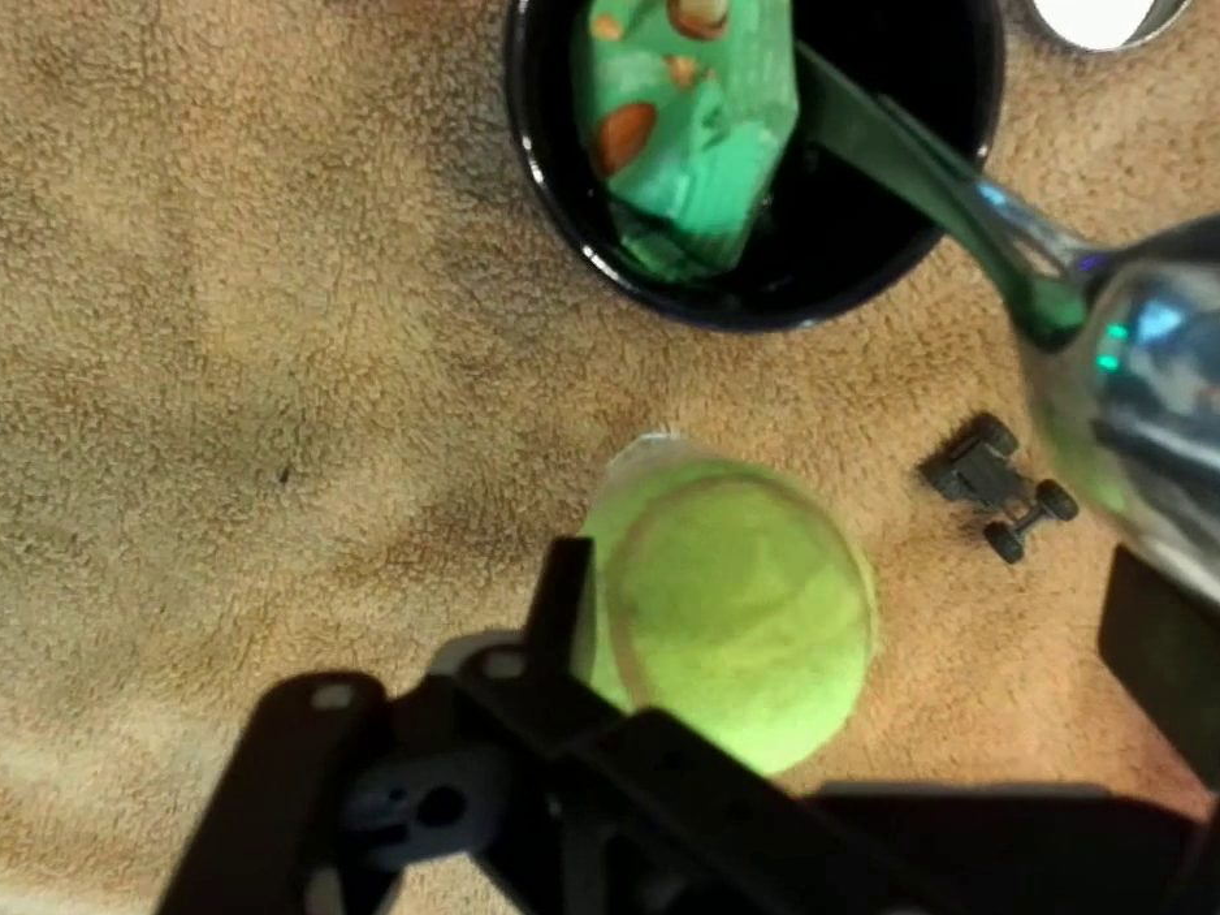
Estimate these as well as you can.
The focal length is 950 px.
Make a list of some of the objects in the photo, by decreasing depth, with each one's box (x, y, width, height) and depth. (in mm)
1. small black toy car: [921, 414, 159, 150]; 260 mm
2. black bowl: [505, 0, 500, 331]; 178 mm
3. green snack packet: [571, 0, 226, 281]; 155 mm

